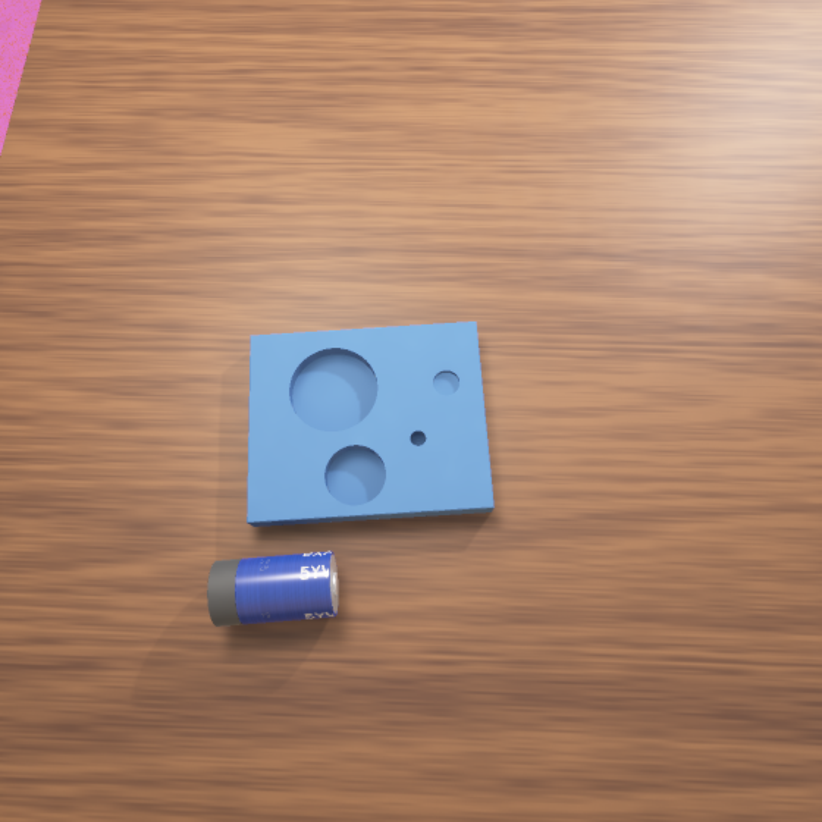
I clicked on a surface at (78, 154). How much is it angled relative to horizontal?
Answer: 0 degrees.
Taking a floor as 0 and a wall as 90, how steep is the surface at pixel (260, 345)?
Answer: 0 degrees.
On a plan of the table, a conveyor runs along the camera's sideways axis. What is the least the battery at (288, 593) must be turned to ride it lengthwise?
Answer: 4 degrees.
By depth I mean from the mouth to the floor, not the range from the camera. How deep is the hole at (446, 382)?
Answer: 0.003 metres.
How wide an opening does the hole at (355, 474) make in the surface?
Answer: 0.034 metres.
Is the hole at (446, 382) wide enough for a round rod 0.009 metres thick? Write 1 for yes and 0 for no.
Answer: 1
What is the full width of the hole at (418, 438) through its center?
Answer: 0.009 metres.
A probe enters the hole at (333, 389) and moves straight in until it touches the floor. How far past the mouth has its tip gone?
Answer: 0.009 metres.
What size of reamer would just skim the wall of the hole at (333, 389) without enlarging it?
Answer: 0.051 metres.
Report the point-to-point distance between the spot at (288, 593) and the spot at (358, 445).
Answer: 0.087 metres.
